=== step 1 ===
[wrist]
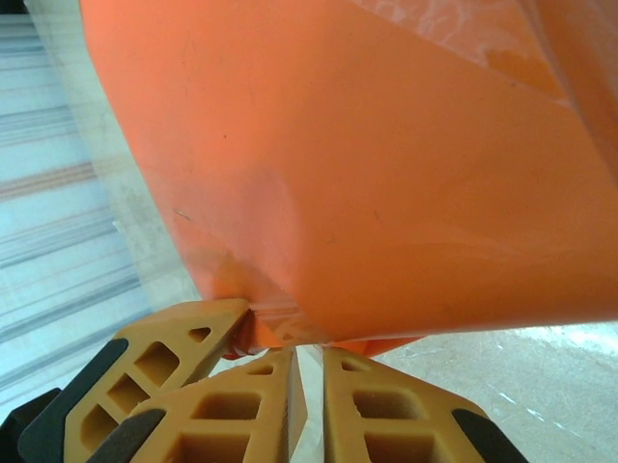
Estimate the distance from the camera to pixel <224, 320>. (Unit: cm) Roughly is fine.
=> Approx. 12 cm.
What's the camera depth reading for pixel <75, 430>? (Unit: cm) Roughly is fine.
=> Approx. 11 cm.
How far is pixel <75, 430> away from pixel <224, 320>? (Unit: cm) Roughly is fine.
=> Approx. 5 cm.
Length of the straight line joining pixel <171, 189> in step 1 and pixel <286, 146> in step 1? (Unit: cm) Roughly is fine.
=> Approx. 7 cm.
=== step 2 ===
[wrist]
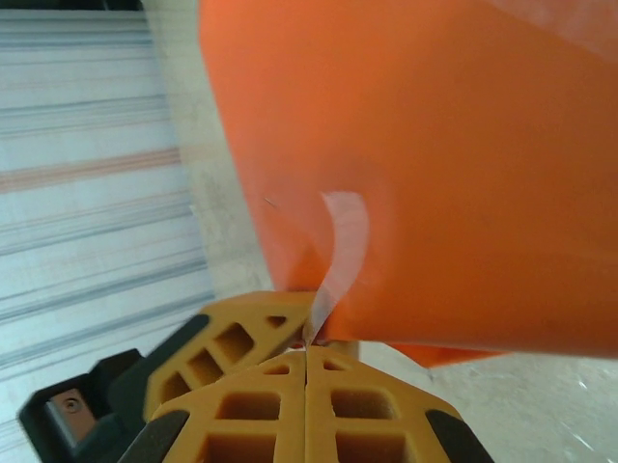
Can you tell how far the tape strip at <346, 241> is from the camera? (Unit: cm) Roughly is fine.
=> Approx. 10 cm.
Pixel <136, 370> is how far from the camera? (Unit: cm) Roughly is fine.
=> Approx. 12 cm.
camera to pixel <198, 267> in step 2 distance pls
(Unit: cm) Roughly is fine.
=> Approx. 78 cm.
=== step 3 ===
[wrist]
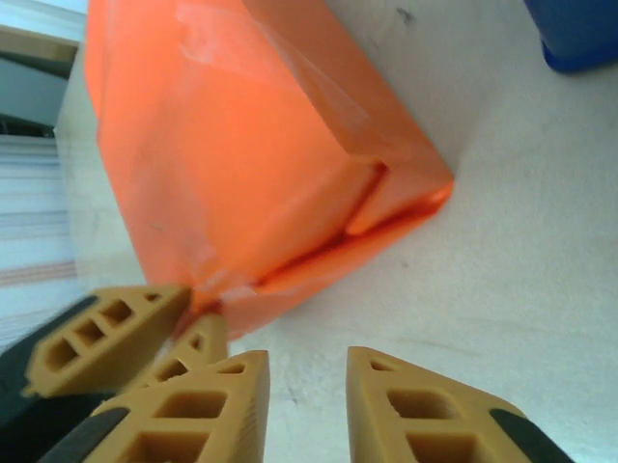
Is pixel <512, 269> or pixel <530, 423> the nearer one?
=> Pixel <530, 423>.
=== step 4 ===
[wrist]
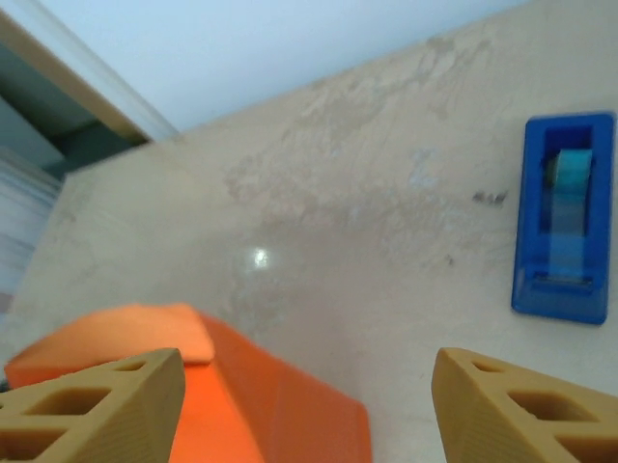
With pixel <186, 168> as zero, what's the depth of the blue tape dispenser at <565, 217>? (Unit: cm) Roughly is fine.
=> Approx. -36 cm.
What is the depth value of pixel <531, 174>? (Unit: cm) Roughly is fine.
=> Approx. 29 cm.
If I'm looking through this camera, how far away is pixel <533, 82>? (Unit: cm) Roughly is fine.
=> Approx. 40 cm.
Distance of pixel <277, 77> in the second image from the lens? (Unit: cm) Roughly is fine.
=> Approx. 11 cm.
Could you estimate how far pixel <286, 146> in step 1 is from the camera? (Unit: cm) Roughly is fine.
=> Approx. 7 cm.
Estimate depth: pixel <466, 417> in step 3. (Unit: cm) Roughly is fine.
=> Approx. 6 cm.
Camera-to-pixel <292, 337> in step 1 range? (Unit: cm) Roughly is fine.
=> Approx. 10 cm.
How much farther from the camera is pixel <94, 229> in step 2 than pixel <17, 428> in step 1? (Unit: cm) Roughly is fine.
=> 57 cm.
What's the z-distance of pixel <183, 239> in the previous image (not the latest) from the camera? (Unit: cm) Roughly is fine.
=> Approx. 16 cm.
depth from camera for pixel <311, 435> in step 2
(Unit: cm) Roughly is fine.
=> Approx. 6 cm.
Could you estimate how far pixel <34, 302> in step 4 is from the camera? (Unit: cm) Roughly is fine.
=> Approx. 64 cm.
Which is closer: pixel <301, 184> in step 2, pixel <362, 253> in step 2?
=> Pixel <362, 253> in step 2.
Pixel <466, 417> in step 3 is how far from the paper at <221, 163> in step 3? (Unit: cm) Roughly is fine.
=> Approx. 10 cm.
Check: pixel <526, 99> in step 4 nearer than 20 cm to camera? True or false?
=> False.
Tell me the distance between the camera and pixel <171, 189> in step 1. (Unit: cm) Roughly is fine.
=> Approx. 13 cm.
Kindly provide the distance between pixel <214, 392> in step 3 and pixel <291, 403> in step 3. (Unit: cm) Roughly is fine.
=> Approx. 19 cm.
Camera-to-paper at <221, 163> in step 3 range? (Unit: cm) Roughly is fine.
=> Approx. 13 cm.
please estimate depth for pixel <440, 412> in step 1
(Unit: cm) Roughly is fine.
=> Approx. 6 cm.
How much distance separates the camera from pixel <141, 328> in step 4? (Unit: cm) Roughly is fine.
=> Approx. 20 cm.
